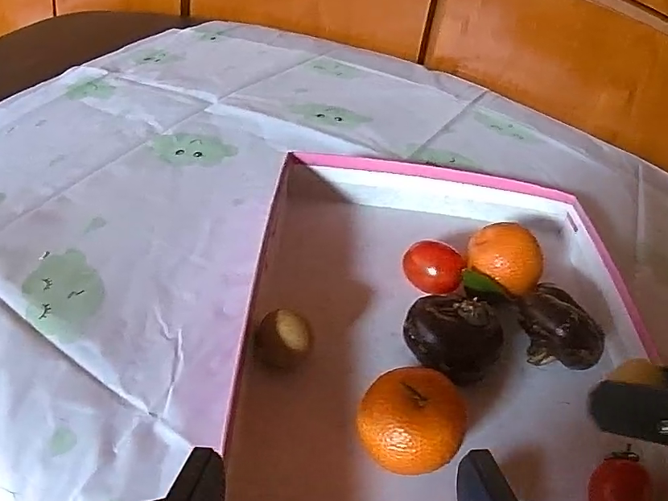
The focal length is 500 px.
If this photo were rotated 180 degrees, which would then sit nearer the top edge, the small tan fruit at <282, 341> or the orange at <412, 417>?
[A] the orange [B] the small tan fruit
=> A
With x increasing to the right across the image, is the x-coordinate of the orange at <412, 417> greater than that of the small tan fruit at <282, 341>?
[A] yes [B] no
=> A
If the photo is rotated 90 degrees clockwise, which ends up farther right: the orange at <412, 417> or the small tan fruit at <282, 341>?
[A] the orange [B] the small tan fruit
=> B
